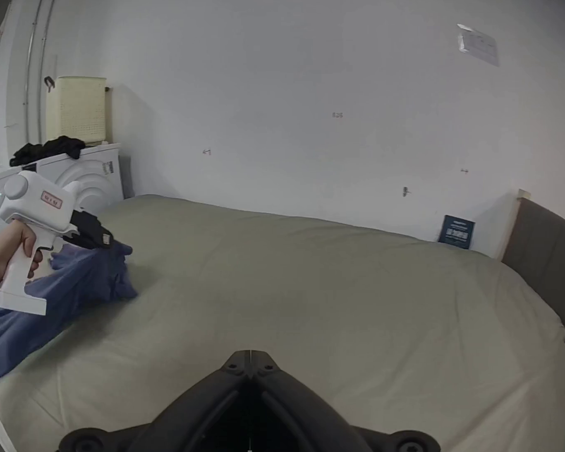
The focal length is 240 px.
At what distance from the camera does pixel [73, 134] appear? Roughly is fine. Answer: About 962 mm from the camera.
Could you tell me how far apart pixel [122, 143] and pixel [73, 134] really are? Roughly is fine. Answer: Estimated: 366 mm.
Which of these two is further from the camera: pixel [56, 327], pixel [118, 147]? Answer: Pixel [118, 147] is further away.
